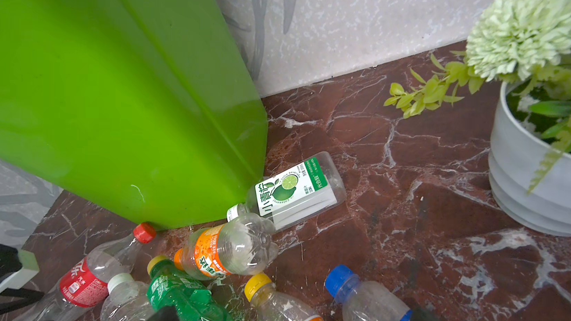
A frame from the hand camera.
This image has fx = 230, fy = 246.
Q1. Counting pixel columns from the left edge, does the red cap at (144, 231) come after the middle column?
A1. no

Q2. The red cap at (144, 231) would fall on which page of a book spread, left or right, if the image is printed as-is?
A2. left

